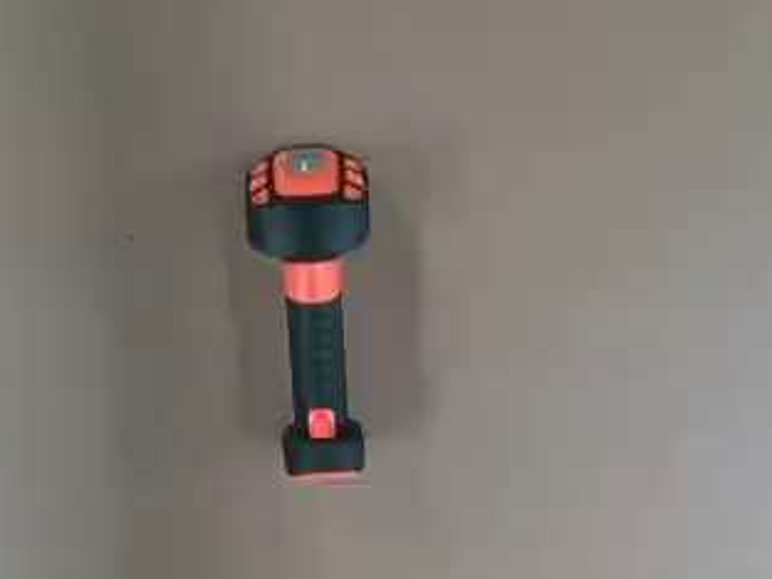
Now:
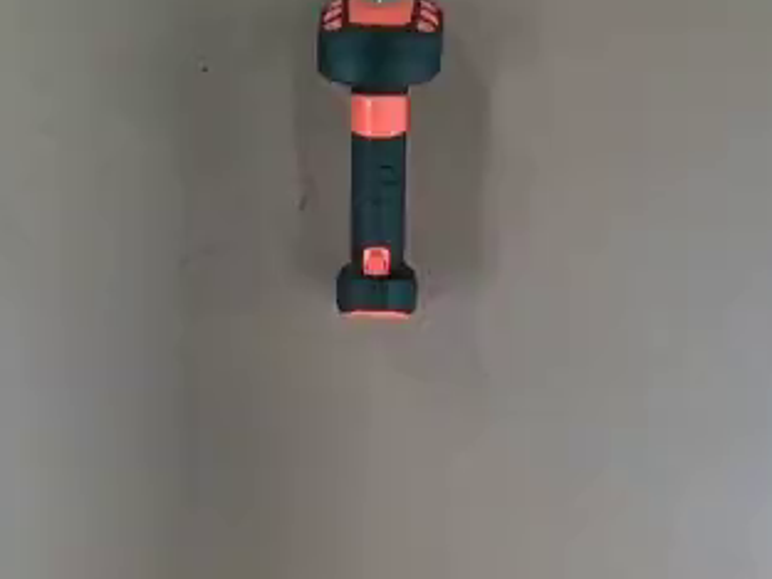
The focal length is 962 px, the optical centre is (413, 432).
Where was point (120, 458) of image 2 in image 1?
out of view
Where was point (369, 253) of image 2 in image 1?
[314, 416]
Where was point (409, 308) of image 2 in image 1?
[358, 466]
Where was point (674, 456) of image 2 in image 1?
out of view
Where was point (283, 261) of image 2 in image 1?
[225, 422]
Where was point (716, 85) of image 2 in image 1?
[638, 220]
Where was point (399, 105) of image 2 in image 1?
[332, 270]
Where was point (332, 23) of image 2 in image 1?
[260, 194]
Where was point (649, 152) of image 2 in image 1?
[580, 288]
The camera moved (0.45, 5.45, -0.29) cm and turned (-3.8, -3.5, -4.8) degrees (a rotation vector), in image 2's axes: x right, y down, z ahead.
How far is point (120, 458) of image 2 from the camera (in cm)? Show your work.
In image 1: out of view, so can't triangulate
Depth ≈ 64.3 cm
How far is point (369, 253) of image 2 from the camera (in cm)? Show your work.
In image 1: (314, 416)
Lens distortion: small
Corrected for the turn = (314, 416) rotated by (3.8, 3.5, 4.8) degrees = (377, 347)
Disparity in y = 347 - 253 = 94 px
Pixels from centre = 347 - 432 = -85 px
Depth = (focal length · move down - pixels from centre · move ahead) / disparity = (962 · 5.45 - (-85) · (-0.29)) / 94 = (5242.9 - 24.65) / 94 = 5218.25 / 94 = 55.5 cm
